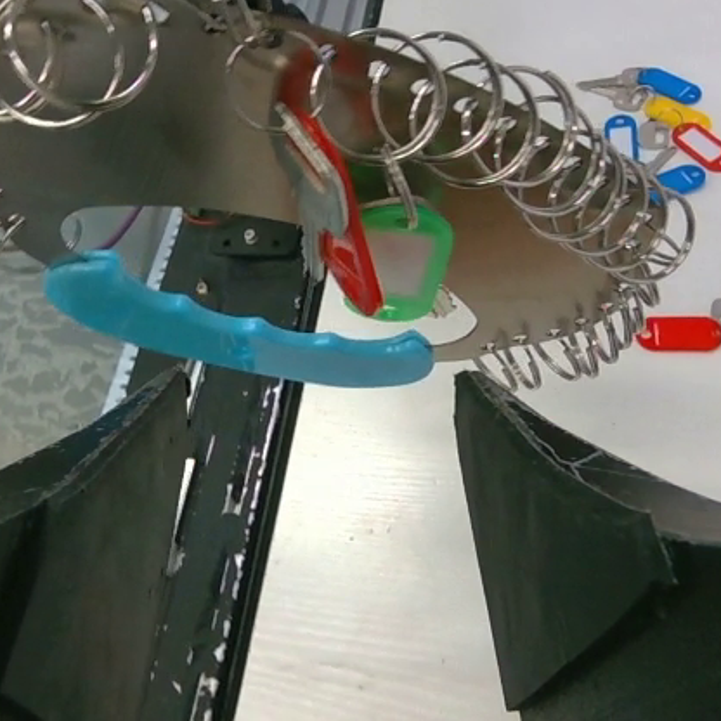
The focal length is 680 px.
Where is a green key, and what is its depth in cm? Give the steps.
Position in the image: (409, 253)
Edge pixels: (375, 263), (451, 253)
Apparent size = √((451 - 375)² + (263 - 253)²) = 77 px
Actual size ≈ 1.7 cm
Depth = focal length · actual size / apparent size = 680 · 1.7 / 77 = 15.0 cm
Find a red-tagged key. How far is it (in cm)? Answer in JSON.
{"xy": [695, 139], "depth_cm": 47.3}
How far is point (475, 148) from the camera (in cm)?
12.5
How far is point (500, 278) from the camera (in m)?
0.154
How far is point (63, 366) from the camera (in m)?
0.498
